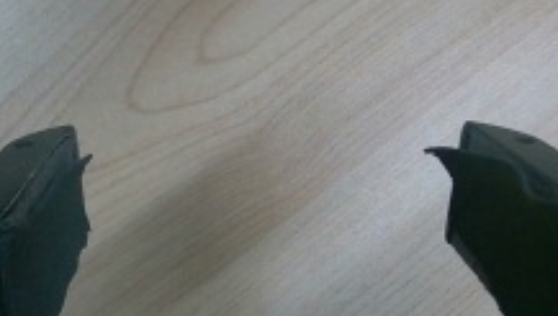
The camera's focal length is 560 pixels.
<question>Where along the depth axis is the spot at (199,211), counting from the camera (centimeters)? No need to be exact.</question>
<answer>14cm</answer>
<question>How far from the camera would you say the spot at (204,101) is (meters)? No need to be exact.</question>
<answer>0.15m</answer>
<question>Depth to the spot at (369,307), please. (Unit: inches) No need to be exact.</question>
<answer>6in</answer>
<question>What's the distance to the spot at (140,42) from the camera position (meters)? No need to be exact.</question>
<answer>0.14m</answer>
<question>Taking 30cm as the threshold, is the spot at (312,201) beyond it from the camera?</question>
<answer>No</answer>
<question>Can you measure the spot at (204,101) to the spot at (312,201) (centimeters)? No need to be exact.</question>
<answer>4cm</answer>
